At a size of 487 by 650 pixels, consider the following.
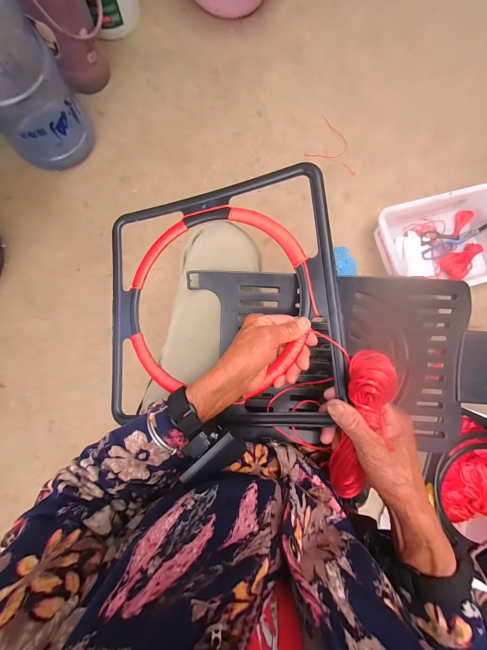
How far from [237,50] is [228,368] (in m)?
1.231

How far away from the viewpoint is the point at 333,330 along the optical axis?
0.283m

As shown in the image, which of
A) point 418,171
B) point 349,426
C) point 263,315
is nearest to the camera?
point 349,426

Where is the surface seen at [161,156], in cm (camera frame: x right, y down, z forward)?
(-27.9, -57.4, 81.2)

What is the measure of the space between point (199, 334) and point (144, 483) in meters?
0.181

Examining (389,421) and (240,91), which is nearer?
(389,421)

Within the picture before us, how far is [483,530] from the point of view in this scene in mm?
628

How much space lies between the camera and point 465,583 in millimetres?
225

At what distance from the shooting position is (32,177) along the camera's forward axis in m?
0.760

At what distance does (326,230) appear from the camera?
0.967ft

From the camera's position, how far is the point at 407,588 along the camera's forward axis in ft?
0.797

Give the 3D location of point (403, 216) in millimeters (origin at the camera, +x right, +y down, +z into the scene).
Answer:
(528, -358, 788)

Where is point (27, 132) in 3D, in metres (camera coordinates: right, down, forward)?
(-0.571, -0.509, 0.629)

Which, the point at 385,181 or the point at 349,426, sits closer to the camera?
the point at 349,426

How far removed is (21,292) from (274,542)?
0.965m

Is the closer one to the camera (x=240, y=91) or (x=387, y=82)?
(x=240, y=91)

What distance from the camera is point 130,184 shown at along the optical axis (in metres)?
0.787

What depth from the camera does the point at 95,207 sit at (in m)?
0.774

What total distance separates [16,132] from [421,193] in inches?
50.10

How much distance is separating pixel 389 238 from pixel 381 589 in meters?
0.852

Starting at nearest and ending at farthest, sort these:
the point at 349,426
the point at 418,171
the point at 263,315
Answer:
1. the point at 349,426
2. the point at 263,315
3. the point at 418,171

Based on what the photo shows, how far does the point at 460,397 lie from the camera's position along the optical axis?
0.333 m

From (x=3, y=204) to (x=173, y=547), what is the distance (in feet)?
3.384
